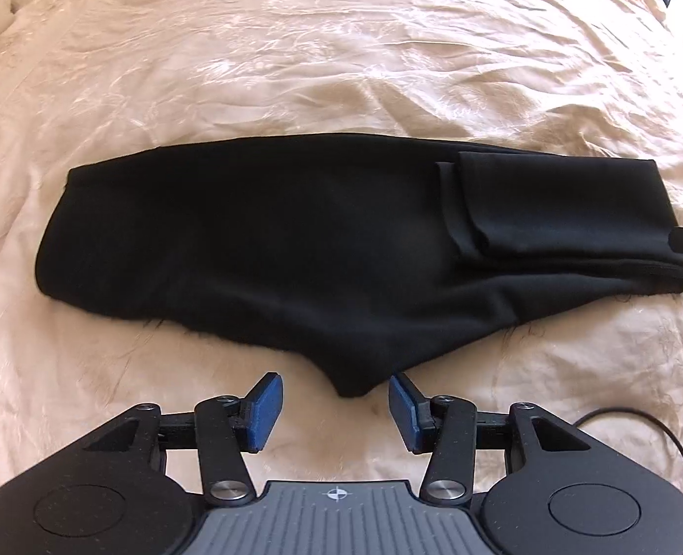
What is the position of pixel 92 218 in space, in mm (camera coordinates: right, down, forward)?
(-219, -55, 265)

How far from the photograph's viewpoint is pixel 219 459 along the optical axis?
0.223 ft

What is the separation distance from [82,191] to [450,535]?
1.213ft

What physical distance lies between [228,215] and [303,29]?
0.964 feet

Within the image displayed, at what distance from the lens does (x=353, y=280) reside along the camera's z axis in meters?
0.24

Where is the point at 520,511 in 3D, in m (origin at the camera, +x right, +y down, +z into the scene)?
(0.032, 0.041, 0.049)

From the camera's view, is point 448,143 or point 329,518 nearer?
point 329,518

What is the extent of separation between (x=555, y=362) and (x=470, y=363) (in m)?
0.06

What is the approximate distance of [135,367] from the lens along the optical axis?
229 millimetres

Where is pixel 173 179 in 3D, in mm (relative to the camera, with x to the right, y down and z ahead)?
(-140, -83, 274)

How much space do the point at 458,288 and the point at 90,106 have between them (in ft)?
1.58

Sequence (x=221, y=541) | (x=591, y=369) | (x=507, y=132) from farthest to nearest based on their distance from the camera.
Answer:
(x=507, y=132) → (x=591, y=369) → (x=221, y=541)

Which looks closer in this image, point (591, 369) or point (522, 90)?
point (591, 369)

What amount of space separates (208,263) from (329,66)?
242mm

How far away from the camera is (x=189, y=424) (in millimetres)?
89

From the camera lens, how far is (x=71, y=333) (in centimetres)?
24.4

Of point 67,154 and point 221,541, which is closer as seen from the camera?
point 221,541

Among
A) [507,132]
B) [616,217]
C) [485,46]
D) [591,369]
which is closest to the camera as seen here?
[591,369]

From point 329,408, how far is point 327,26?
0.43m

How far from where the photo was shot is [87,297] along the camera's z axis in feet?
0.81

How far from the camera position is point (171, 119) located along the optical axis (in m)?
0.32

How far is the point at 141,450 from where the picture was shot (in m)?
0.07

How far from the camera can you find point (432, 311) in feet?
0.75
